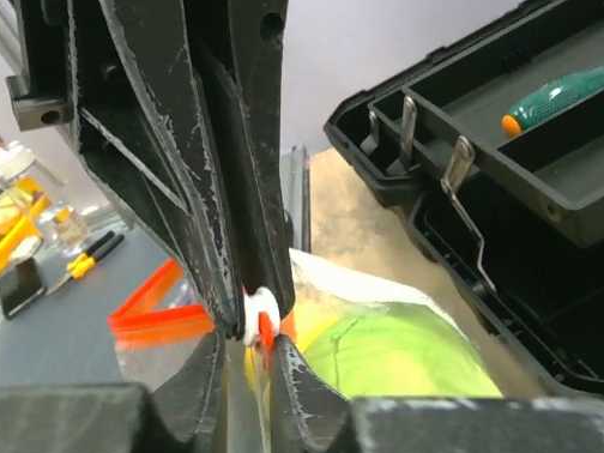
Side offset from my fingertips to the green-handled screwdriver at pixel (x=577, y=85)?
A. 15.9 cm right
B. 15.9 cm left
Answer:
A
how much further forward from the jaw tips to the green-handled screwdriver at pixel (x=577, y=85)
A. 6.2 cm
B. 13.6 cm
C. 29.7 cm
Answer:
B
